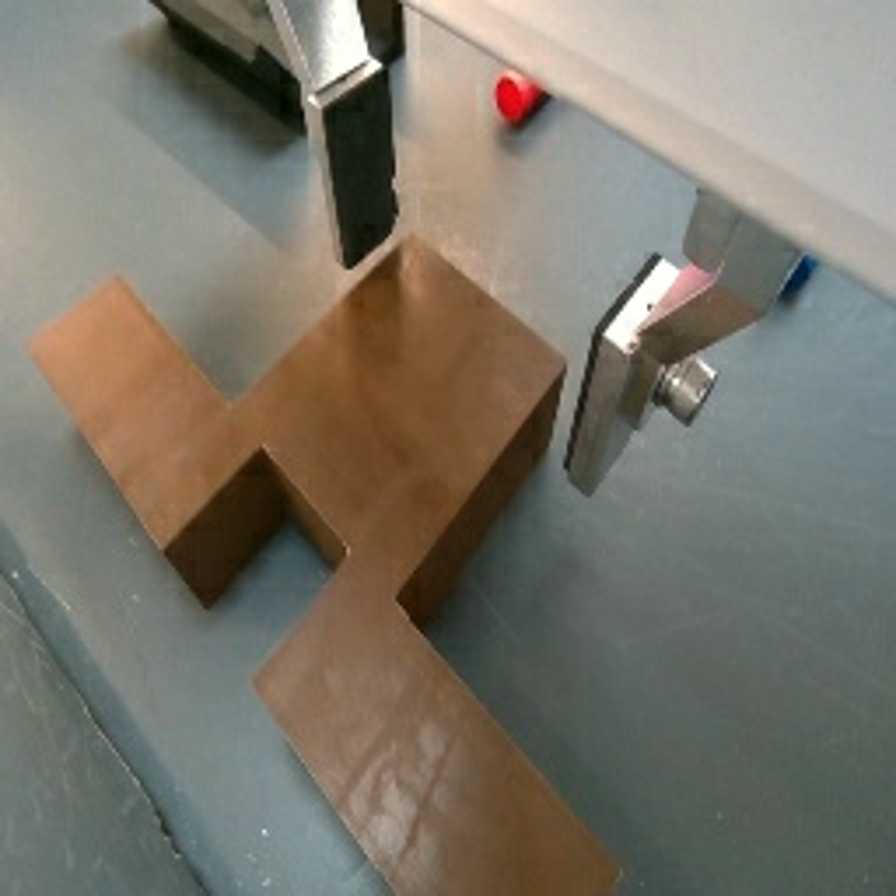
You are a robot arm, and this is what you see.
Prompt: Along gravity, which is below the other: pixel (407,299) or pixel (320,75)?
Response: pixel (407,299)

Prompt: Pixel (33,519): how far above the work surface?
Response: 0.0 cm

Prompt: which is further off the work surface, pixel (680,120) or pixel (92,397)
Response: pixel (680,120)

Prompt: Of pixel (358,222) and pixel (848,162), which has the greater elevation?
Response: pixel (848,162)

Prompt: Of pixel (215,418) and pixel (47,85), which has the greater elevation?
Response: pixel (215,418)

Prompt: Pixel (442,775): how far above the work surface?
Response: 3.1 cm

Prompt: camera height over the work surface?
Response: 14.7 cm

